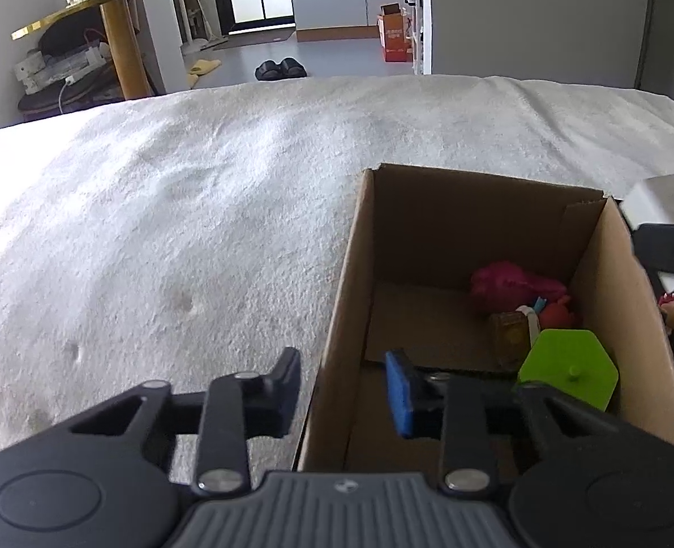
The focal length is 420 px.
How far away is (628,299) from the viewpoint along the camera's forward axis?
172 millimetres

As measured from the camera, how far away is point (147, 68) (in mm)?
1422

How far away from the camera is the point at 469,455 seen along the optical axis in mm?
67

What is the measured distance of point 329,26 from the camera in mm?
2335

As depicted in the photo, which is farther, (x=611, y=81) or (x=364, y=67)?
(x=364, y=67)

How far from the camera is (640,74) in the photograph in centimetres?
121.4

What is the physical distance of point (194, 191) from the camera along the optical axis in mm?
424

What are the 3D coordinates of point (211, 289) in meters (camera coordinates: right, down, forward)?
(-0.094, 0.012, 0.306)

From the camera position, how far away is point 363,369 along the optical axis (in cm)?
23.5

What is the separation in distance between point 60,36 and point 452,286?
1.69 metres

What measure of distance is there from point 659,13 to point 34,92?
2305mm

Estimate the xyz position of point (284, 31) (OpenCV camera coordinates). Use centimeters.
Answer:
(-38.0, -173.0, 264.2)

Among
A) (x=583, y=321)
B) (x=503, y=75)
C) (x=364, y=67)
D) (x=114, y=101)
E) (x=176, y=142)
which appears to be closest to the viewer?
(x=583, y=321)

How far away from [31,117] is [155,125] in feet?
3.36

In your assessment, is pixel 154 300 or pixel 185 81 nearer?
pixel 154 300

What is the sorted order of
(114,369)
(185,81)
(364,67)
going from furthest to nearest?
(364,67) > (185,81) > (114,369)

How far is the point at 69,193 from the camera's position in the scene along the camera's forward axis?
0.46 metres

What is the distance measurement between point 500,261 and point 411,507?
212mm

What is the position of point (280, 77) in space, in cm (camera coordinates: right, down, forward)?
(-27.2, -93.8, 185.5)

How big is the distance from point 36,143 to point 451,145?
73.5cm

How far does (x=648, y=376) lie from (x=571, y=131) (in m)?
0.42

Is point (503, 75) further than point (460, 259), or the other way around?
point (503, 75)

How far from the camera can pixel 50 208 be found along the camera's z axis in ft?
1.45
